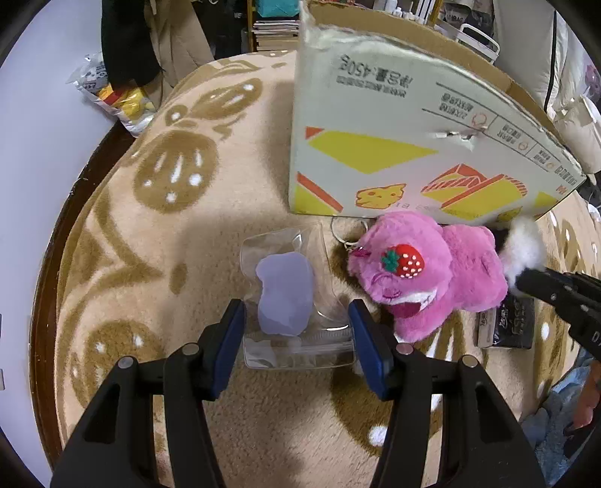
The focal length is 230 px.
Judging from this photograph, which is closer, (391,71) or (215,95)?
(391,71)

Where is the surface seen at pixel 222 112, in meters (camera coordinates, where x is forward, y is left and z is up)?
(0.206, 0.078, 0.140)

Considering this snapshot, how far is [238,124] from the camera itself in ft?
0.65

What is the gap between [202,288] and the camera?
0.450 feet

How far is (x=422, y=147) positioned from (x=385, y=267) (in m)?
0.06

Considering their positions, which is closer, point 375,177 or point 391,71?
point 391,71

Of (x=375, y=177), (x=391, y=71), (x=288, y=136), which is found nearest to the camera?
(x=391, y=71)

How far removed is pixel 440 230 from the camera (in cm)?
11.7

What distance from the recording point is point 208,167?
0.18 m

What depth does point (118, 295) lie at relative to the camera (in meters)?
0.13

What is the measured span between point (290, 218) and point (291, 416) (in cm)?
12.5

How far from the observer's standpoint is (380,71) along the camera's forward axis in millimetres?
52

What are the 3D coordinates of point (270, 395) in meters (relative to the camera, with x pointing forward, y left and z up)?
(0.111, 0.015, -0.085)

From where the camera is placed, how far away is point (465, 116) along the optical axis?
0.06 metres

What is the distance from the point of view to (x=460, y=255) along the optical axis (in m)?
0.10

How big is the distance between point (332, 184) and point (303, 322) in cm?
6.9

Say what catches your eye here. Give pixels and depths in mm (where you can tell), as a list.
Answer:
- strawberry (408, 260): 91 mm
- clear plastic bag (296, 292)

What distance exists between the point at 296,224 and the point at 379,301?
7.4 cm
